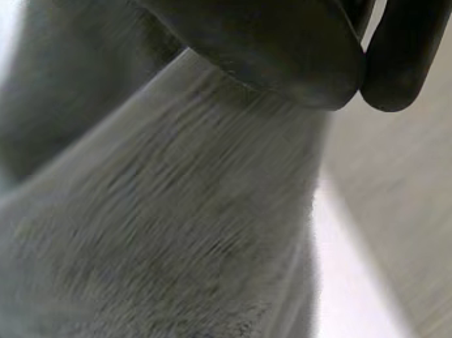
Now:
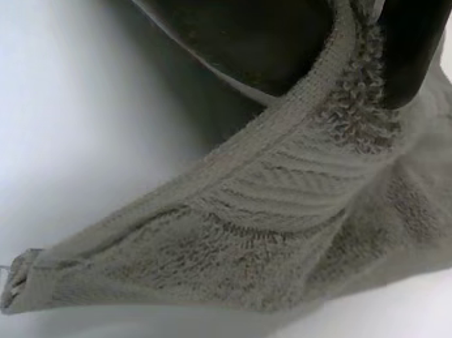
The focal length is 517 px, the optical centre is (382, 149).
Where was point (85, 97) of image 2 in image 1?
out of view
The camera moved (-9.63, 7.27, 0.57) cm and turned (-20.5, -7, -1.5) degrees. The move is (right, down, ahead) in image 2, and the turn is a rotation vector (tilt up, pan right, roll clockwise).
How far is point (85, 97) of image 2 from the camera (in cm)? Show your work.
Same point in image 1: out of view, so can't triangulate
Estimated depth ≈ 21.3 cm
